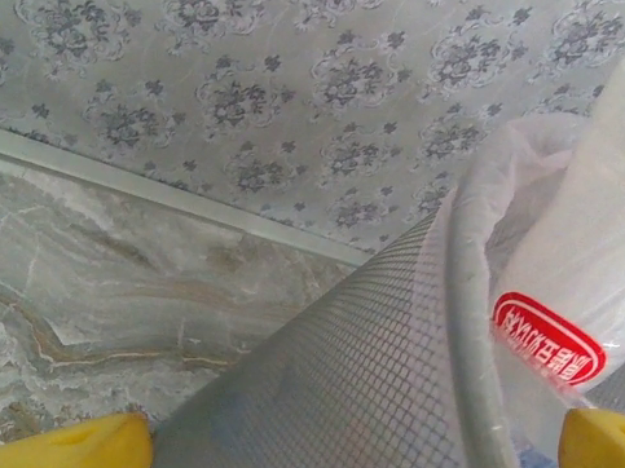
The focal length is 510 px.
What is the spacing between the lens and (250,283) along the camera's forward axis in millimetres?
443

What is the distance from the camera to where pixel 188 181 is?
0.460 meters

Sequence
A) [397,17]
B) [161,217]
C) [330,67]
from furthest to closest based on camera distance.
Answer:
[161,217]
[330,67]
[397,17]

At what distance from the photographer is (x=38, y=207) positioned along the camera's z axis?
362 mm

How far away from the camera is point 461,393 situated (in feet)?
0.337

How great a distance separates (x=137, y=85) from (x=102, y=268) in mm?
132

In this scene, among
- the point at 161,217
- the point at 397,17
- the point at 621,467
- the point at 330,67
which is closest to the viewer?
the point at 621,467

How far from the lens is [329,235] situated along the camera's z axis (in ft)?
1.815

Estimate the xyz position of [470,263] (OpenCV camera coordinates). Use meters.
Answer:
(0.037, 0.007, 0.117)

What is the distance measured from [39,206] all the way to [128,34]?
0.437 ft

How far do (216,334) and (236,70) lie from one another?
0.648ft

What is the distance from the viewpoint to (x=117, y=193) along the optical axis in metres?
0.408

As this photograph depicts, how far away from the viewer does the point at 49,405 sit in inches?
12.10

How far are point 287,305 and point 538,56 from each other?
0.943ft

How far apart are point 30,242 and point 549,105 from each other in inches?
15.98

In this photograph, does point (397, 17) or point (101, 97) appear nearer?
point (397, 17)

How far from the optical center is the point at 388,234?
564mm

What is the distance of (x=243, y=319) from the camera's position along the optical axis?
421 mm

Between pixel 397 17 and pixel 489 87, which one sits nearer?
pixel 397 17

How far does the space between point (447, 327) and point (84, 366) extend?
286mm

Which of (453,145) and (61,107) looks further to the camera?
(453,145)

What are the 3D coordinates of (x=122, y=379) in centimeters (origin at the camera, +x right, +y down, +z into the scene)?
(-12.5, 9.6, 34.0)

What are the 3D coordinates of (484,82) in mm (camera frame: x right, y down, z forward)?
(133, -118, 388)
